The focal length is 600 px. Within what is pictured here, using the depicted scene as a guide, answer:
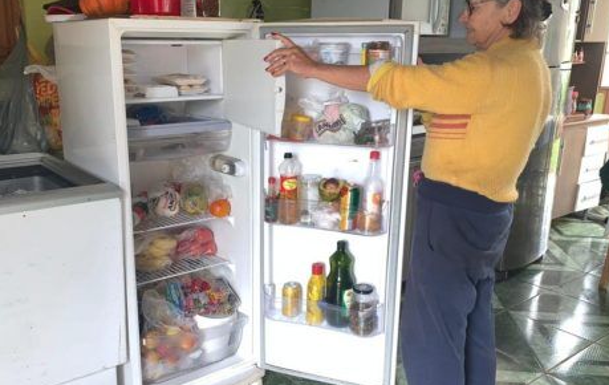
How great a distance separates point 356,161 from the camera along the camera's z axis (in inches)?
79.4

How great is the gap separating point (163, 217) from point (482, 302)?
109cm

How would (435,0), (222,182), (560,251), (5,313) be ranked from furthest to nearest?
(560,251)
(435,0)
(222,182)
(5,313)

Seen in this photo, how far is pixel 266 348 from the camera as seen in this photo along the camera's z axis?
219 centimetres

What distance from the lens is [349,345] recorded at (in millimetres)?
2076

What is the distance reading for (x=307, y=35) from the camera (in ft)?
6.00

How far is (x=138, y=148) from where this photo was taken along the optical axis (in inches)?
75.7

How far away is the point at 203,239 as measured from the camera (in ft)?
7.47

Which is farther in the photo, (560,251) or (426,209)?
(560,251)

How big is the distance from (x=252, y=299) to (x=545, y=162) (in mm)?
2024

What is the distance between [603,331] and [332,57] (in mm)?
1860

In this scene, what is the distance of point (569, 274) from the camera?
3.46 metres

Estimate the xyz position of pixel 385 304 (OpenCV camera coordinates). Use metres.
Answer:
(0.26, 0.37, 1.97)

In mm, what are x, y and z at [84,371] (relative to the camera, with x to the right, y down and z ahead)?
(-664, 538, 1745)

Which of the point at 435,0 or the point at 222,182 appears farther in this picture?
the point at 435,0

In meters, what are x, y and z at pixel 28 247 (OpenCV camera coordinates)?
(-0.73, 0.15, 1.54)

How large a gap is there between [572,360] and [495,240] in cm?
115

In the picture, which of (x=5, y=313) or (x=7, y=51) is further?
(x=7, y=51)

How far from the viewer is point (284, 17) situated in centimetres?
290

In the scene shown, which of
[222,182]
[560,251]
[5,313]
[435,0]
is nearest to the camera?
[5,313]

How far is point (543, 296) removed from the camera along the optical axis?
3140mm

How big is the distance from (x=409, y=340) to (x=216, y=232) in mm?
884

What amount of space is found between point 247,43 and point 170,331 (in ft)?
3.33
